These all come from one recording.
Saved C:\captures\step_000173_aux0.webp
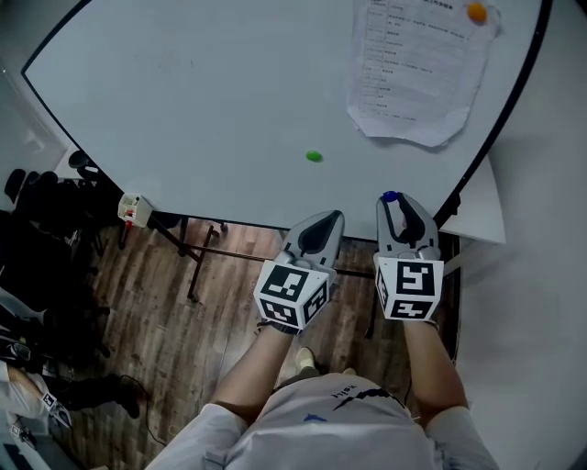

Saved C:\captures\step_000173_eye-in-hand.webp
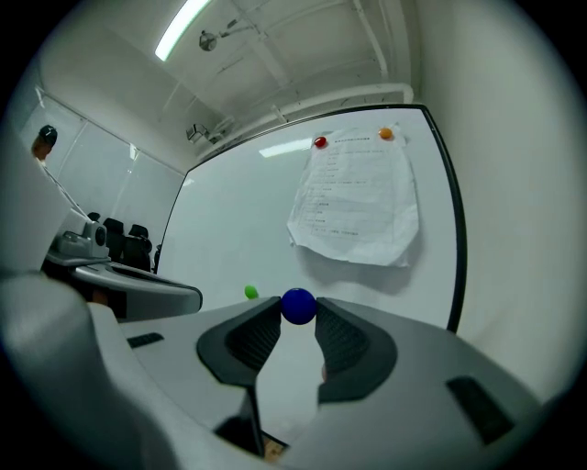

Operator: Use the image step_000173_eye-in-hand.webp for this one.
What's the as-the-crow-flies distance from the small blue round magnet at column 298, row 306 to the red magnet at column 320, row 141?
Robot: Approximately 32.8 cm
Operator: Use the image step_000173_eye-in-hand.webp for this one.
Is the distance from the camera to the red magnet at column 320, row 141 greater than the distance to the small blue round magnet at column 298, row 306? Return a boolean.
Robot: True
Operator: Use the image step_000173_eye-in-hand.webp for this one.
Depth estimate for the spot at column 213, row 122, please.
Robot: Approximately 216.3 cm
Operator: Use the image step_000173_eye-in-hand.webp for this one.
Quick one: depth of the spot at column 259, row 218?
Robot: Approximately 30.7 cm
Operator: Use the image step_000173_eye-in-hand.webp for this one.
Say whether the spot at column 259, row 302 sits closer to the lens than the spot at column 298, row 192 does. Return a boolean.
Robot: True
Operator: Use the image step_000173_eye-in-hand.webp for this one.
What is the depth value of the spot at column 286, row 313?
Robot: Approximately 10.5 cm
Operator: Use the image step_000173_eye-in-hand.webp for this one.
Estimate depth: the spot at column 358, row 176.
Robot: Approximately 23.0 cm
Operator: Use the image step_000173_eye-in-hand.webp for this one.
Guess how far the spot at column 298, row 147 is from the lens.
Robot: Approximately 31.8 cm
